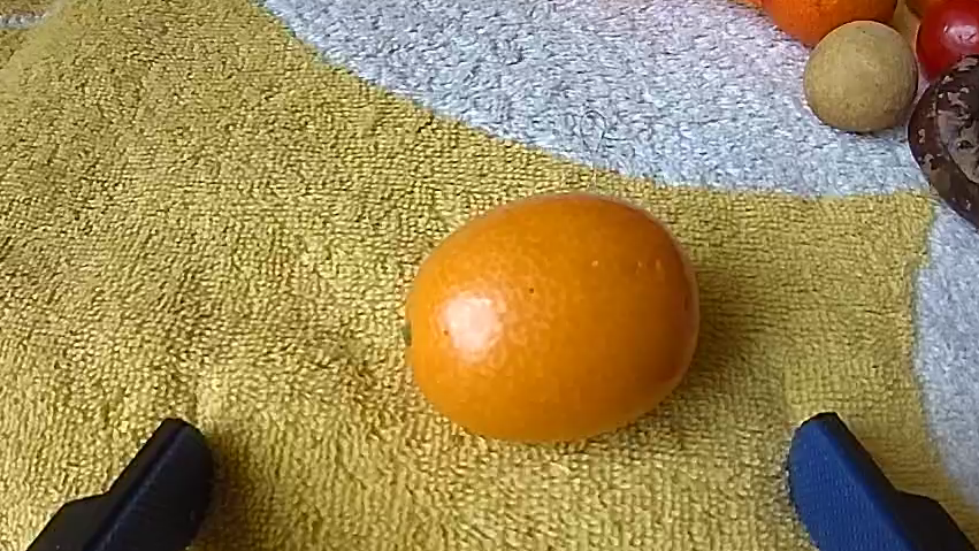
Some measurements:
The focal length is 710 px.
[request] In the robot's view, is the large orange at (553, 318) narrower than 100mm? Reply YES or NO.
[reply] YES
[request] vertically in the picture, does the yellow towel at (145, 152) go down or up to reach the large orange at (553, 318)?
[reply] down
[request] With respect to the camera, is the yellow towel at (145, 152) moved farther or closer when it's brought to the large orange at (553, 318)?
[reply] closer
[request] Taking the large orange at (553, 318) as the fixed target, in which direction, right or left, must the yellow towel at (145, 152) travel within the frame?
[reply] right
